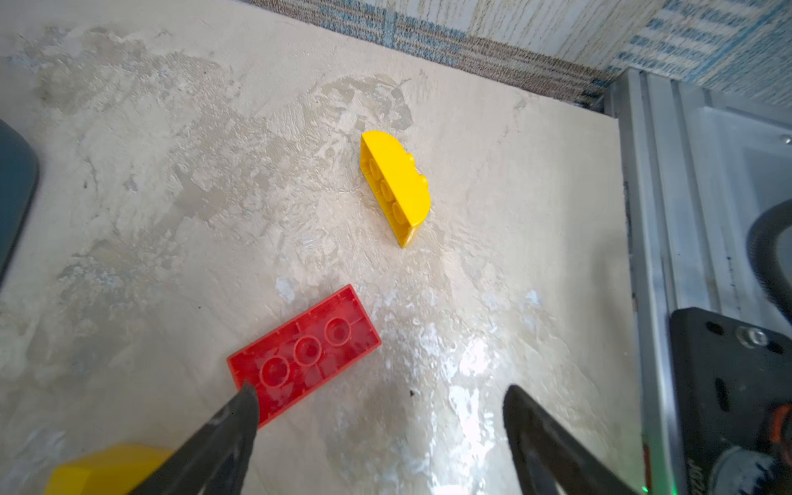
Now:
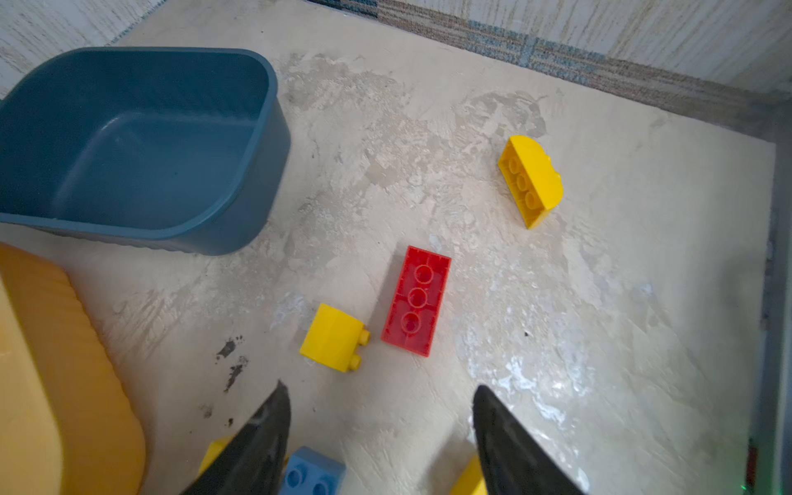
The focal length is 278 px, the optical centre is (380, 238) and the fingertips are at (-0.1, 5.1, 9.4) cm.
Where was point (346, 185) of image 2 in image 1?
[143, 224]
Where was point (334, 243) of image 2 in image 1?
[124, 324]
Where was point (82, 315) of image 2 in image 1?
out of view
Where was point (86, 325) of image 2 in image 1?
out of view
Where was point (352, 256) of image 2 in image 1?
[155, 338]
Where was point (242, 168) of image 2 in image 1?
out of view
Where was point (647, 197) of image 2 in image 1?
[520, 188]
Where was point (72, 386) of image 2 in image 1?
out of view
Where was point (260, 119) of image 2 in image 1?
out of view
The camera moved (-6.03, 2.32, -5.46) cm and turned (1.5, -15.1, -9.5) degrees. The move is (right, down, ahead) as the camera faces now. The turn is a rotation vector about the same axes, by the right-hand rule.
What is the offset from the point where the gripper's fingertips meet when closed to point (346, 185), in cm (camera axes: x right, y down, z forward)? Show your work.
Same point in image 1: (143, 224)
Lens distortion: small
Without the rotation = (143, 224) rotated by (-1.5, 15.1, 9.5) degrees = (252, 206)
Parallax in x = 252 - 346 = -94 px
Pixels from centre = 252 - 380 = -128 px
Depth = (focal length * move right - pixels from centre * move ahead) / parallax = (278 * (-6.03) - (-128) * (-5.46)) / (-94) = (-1676.34 - 698.88) / (-94) = -2375.22 / (-94) = 25.3 cm
Right of the camera: about -3.1 cm
Down from the camera: about -4.6 cm
Offset = (right, down, depth) - fingertips = (-3.1, -4.6, 25.3) - (-0.1, 5.1, 9.4) = (-3.0, -9.7, 15.9) cm
Would closing now pinch that exact spot? no
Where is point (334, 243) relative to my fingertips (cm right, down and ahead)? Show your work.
Same point in image 1: (124, 324)
Lens distortion: small
Without the rotation = (124, 324) rotated by (-1.5, 15.1, 9.5) degrees = (225, 285)
Parallax in x = 225 - 334 = -109 px
Pixels from centre = 225 - 380 = -155 px
Depth = (focal length * move right - pixels from centre * move ahead) / parallax = (278 * (-6.03) - (-155) * (-5.46)) / (-109) = (-1676.34 - 846.3) / (-109) = -2522.64 / (-109) = 23.1 cm
Right of the camera = (x - centre x) * depth / focal length = (334 - 380) * 23.1 / 278 = -3.8 cm
Down from the camera = (y - centre y) * depth / focal length = (243 - 238) * 23.1 / 278 = 0.4 cm
Offset = (right, down, depth) - fingertips = (-3.8, 0.4, 23.1) - (-0.1, 5.1, 9.4) = (-3.7, -4.7, 13.7) cm
Would closing now pinch that exact spot? no
